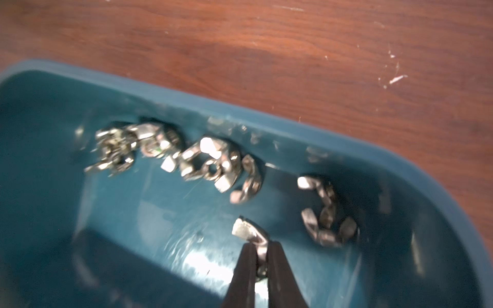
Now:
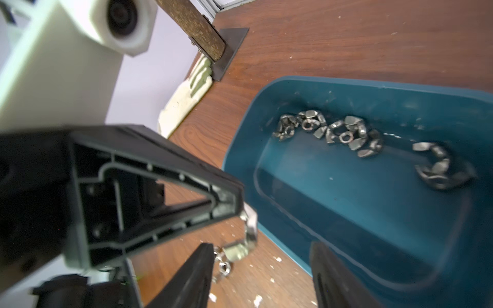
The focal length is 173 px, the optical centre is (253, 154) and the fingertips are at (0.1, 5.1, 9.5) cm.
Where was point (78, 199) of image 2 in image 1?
out of view
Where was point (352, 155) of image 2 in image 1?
[222, 199]
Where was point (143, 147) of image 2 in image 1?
out of view
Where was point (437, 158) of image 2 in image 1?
[323, 203]
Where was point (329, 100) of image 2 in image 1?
[161, 112]
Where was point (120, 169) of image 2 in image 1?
out of view
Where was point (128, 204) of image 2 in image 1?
out of view
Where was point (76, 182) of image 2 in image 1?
out of view
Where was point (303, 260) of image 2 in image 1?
out of view
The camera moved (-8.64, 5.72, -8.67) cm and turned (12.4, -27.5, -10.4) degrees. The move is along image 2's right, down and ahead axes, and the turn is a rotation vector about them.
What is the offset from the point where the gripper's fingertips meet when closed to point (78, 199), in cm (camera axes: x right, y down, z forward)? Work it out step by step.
Same point in image 1: out of view, so can't triangulate
Estimated depth ≈ 8.1 cm
Right of the camera ≈ -8.3 cm
Down from the camera ≈ 1.9 cm
Offset = (right, down, depth) − fingertips = (-8.3, 1.9, 8.1) − (0.1, 5.1, 9.5) = (-8.4, -3.2, -1.4) cm
Would the fingertips close on that exact spot? no
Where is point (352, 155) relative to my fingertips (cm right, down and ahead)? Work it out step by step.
Same point in image 1: (222, 199)
Lens distortion: small
With the camera's turn undone = (222, 199) rotated by (-12.4, 27.5, 10.4) degrees = (295, 245)
Disparity in y = 245 − 155 = 90 px
Pixels from centre = 245 − 154 = 91 px
Depth = (focal length × move down − pixels from centre × move ahead) ÷ disparity = (173 × 5.72 − 91 × (-8.67)) ÷ 90 = (989.56 − (-788.97)) ÷ 90 = 1778.53 ÷ 90 = 19.8 cm
Right of the camera = (x − centre x) × depth ÷ focal length = (352 − 253) × 19.8 ÷ 173 = 11.3 cm
Down from the camera = (y − centre y) × depth ÷ focal length = (155 − 154) × 19.8 ÷ 173 = 0.1 cm
Offset = (right, down, depth) − fingertips = (11.3, 0.1, 19.8) − (0.1, 5.1, 9.5) = (11.2, -5.0, 10.3) cm
Would the fingertips close on that exact spot? no
